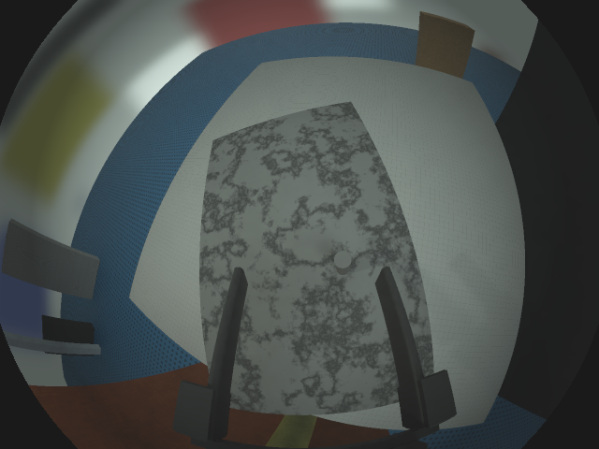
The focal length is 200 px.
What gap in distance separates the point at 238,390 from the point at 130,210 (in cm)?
201.1

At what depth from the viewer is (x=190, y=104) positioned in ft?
6.221

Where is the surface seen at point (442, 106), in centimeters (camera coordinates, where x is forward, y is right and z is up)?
(31.8, 33.8, 28.1)

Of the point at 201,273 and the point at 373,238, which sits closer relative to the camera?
the point at 373,238

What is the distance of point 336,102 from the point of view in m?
0.375

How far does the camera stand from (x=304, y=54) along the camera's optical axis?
1.767 metres

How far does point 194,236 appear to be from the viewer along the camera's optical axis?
1.071 feet

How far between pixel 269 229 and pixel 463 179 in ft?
1.139

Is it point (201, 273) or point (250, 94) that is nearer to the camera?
point (201, 273)

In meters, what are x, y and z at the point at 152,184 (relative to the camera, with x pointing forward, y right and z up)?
(1.445, -1.375, 0.371)

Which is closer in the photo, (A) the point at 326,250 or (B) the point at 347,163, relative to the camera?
(A) the point at 326,250

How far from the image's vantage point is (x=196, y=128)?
1.581 meters

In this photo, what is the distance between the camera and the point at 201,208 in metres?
0.346

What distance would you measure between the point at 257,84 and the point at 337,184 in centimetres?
45.1

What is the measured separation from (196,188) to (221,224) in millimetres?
124

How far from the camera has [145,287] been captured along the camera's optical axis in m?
0.314

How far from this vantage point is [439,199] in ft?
0.827
